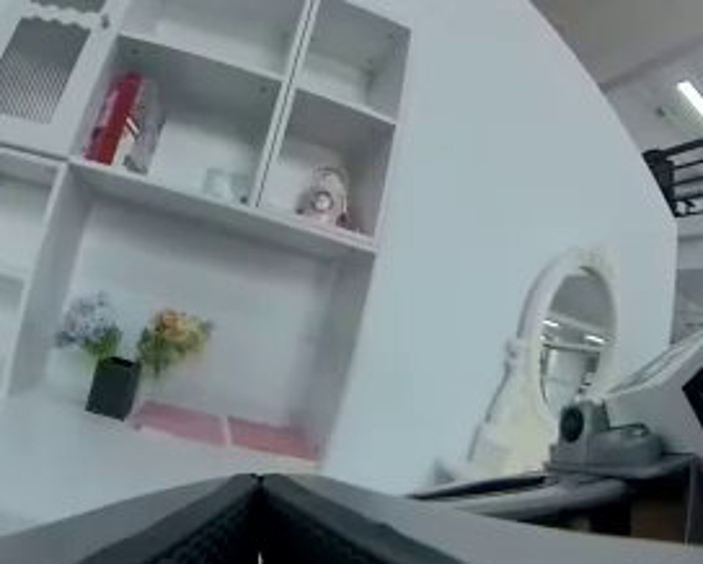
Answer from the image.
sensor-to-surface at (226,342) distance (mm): 969
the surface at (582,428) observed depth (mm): 189
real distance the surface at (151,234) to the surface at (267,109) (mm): 441
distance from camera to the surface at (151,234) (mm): 903
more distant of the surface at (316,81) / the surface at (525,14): surface at (525,14)
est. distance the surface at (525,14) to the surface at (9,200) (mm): 2102
